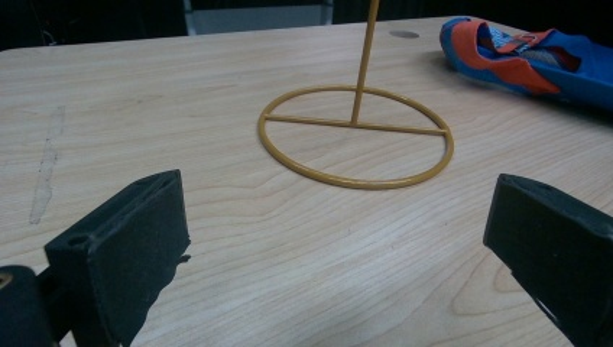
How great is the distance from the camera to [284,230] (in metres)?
0.174

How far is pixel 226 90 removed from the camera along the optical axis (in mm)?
317

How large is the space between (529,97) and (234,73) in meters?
0.327

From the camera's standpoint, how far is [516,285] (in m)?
0.153

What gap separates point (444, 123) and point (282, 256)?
7.54 inches

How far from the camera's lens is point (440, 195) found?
203 millimetres

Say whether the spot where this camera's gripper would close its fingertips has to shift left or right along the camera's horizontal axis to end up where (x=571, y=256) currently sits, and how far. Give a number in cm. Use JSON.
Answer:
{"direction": "right", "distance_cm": 4.6}

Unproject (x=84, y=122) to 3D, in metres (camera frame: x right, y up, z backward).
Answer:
(-0.182, 0.042, -0.256)

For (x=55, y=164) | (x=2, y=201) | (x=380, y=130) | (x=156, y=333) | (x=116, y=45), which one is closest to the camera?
(x=156, y=333)

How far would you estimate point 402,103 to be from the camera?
0.310m

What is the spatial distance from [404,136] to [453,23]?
0.195 m

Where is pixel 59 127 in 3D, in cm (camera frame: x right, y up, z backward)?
(-19.6, 3.7, -24.7)

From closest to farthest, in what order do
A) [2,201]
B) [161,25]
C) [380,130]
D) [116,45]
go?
[2,201] → [380,130] → [116,45] → [161,25]

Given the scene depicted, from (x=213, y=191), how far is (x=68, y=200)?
0.274ft

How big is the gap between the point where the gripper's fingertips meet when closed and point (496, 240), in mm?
52

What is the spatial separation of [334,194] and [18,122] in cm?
26.1

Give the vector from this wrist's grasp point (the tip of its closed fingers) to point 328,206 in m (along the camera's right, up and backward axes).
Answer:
(0.004, -0.012, -0.077)

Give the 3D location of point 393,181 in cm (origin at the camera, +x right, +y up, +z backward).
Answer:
(5.8, -0.5, -20.8)

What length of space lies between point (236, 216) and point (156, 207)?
0.356 ft

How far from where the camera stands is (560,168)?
0.235 m

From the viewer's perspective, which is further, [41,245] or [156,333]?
[41,245]

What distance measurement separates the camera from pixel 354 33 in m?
0.507

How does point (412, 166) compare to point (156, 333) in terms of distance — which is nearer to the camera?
point (156, 333)

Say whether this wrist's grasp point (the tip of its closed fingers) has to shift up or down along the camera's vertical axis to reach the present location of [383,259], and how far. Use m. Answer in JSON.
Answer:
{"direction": "down", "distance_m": 0.037}

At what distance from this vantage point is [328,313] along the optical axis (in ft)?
0.452

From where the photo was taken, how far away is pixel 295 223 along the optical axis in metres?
0.179

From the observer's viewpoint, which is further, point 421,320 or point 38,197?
point 38,197
